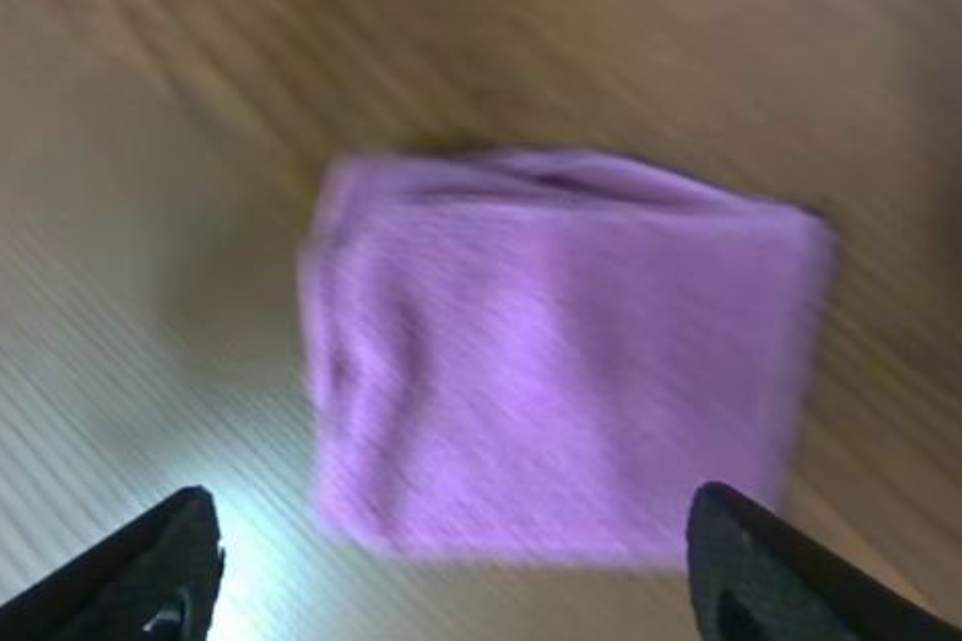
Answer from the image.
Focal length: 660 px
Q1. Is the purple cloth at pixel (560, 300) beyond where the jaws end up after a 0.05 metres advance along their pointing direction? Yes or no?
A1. Yes

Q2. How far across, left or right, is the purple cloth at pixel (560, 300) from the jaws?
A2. Right 3 centimetres

